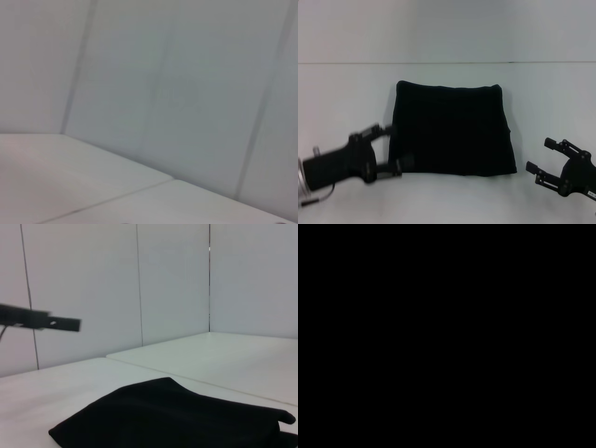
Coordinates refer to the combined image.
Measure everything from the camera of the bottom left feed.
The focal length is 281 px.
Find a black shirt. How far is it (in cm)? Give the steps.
Position in the image: (176, 418)
Opposite edges: (76, 412), (288, 412)
Apparent size = 288 - 76 = 212 px
Physical size ≈ 32.8 cm
Depth = focal length * physical size / apparent size = 281 * 32.8 / 212 = 43.5 cm
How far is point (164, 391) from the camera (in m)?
0.56
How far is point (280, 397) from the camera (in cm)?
51.5
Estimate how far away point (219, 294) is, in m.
1.25
